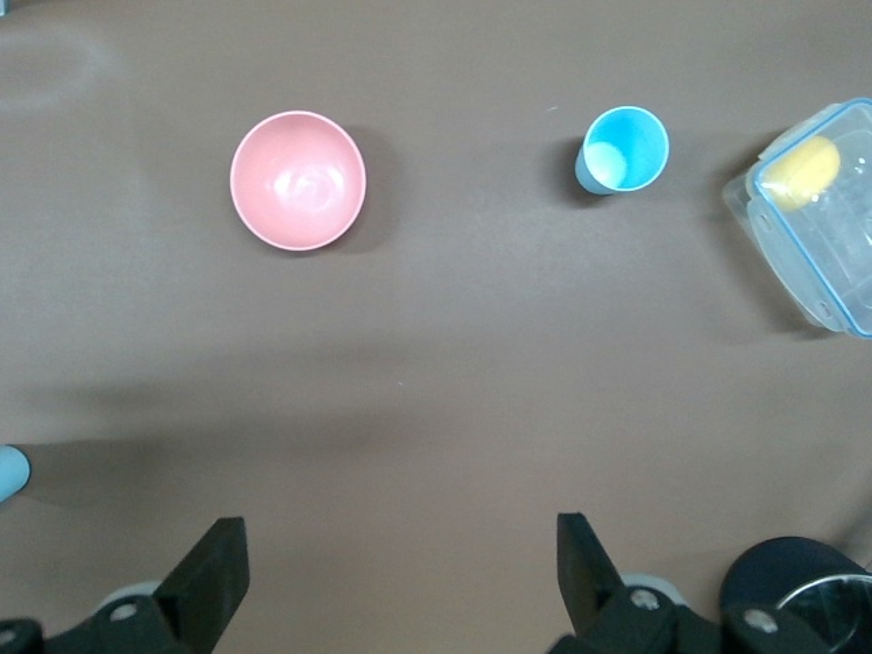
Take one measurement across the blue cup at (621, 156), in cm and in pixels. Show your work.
Physical span ≈ 8.7 cm
Opposite edges: (621, 106), (621, 192)
Span in the image = 192 - 106 = 86 px
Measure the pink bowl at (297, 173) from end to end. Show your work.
Physical span ≈ 13.5 cm
Opposite edges: (298, 112), (298, 250)
Span in the image = 250 - 112 = 138 px
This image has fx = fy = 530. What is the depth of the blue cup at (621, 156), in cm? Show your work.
Distance from the camera = focal length × physical span / span in the image = 530 × 8.7 / 86 = 53.6 cm
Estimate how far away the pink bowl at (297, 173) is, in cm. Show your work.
Distance from the camera = focal length × physical span / span in the image = 530 × 13.5 / 138 = 51.8 cm
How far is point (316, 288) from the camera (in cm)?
57.7
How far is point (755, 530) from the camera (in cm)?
58.5
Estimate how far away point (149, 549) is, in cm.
61.1
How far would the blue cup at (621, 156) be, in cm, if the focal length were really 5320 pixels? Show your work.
Distance from the camera = focal length × physical span / span in the image = 5320 × 8.7 / 86 = 538.2 cm
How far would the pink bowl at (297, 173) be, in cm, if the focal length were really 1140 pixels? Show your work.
Distance from the camera = focal length × physical span / span in the image = 1140 × 13.5 / 138 = 111.5 cm
